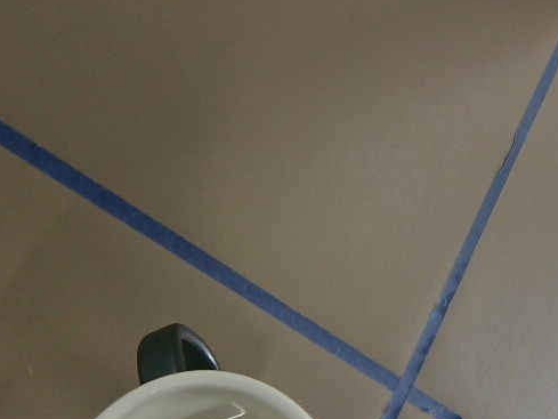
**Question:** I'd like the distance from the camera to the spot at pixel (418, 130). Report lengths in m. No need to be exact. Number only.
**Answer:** 0.34

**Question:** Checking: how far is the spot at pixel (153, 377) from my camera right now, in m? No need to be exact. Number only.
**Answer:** 0.18

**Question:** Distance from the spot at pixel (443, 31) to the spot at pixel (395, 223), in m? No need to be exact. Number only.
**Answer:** 0.14

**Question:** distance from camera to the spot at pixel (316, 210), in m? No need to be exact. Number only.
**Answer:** 0.31

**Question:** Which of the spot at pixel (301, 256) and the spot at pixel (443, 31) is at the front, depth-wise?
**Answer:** spot at pixel (301, 256)

